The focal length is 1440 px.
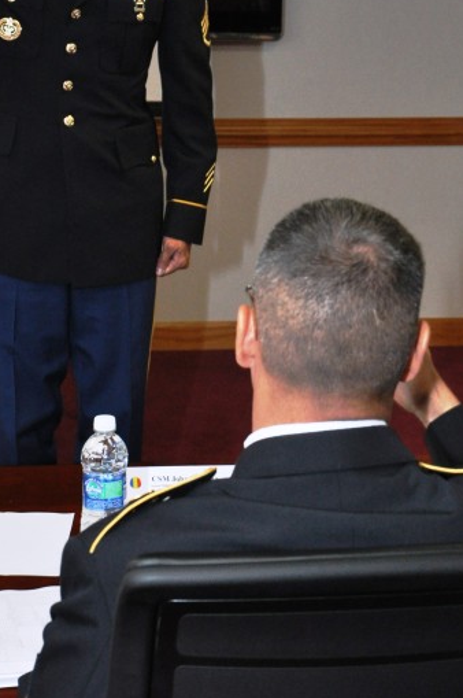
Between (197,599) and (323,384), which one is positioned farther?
(323,384)

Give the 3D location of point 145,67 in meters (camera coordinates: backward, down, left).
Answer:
(-2.94, -0.58, 0.18)

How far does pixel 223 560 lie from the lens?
103 cm

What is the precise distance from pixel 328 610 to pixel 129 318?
6.15ft

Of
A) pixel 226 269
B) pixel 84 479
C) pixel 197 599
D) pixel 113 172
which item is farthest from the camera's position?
pixel 226 269

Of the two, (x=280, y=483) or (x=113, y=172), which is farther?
(x=113, y=172)

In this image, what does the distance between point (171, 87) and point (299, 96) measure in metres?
2.44

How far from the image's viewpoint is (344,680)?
3.64 ft

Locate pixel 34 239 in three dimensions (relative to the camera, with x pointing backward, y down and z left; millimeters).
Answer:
(-2836, -217, 391)

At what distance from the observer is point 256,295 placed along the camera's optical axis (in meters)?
1.29

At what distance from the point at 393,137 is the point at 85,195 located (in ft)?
9.05

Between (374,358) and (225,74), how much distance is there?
4130 millimetres

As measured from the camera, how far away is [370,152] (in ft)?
17.8

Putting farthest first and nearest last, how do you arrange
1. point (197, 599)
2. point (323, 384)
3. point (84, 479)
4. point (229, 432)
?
point (229, 432)
point (84, 479)
point (323, 384)
point (197, 599)

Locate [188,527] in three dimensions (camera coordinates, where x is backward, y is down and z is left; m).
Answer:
(-1.16, 0.14, 0.03)

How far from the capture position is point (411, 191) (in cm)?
552

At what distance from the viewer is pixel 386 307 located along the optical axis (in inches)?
49.7

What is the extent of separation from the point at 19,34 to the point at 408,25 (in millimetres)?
2834

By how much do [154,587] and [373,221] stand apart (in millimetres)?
437

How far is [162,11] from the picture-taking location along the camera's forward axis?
114 inches

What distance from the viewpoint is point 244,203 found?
17.6 ft

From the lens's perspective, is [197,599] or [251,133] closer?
[197,599]

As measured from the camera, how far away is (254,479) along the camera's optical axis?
3.93 ft
